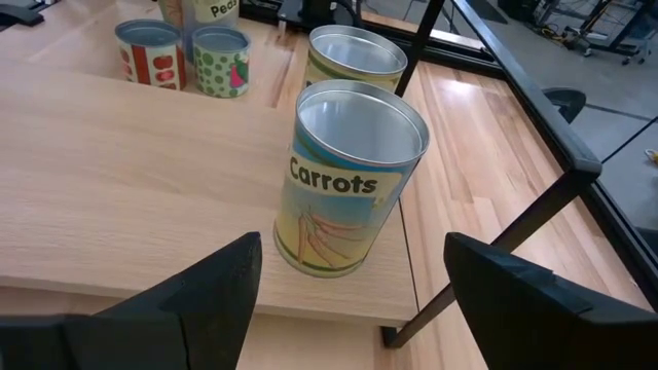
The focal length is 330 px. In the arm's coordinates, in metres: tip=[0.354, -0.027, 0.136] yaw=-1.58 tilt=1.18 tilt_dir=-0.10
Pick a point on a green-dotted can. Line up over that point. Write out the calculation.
Green-dotted can: pixel (222, 42)
Where the gripper would land: (306, 351)
Gap right in the image: about -0.114 m
Gap up in the image: about 0.314 m
Image right, in the arm's axes = (cos(yaw), sin(yaw)) = (cos(-1.58), sin(-1.58)) = (-0.009, -1.000)
Image up, in the arm's axes = (-sin(yaw), cos(yaw)) = (1.000, -0.009)
Move = gap right * image right + gap up * image up = -0.114 * (-0.009, -1.000) + 0.314 * (1.000, -0.009) = (0.315, 0.111) m
Target = tip + move = (0.354, -0.027) + (0.315, 0.111) = (0.669, 0.084) m
Length of the move = sqrt(0.315^2 + 0.111^2) = 0.334 m
Lined up before moving (within 0.02 m)? 0.334 >= 0.02, so no
